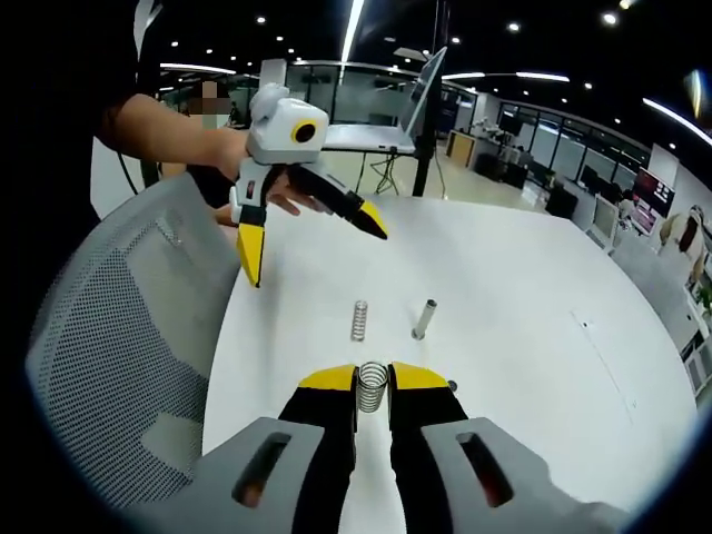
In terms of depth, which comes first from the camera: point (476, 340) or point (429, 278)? Point (476, 340)
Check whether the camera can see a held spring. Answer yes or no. Yes
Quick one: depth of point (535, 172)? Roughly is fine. Approx. 4138 mm
